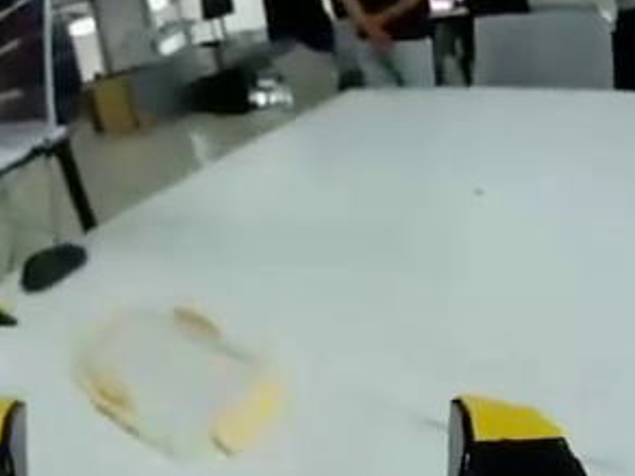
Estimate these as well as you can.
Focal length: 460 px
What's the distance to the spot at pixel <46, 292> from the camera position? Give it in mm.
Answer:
489 millimeters
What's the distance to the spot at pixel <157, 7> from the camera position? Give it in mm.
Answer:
4817 millimeters
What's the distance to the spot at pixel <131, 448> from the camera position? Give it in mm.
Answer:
281 millimeters
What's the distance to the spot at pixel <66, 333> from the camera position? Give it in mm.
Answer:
408 millimeters
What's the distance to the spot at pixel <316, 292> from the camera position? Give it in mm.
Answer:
430 millimeters
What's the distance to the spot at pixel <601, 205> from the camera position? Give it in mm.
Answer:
477 millimeters
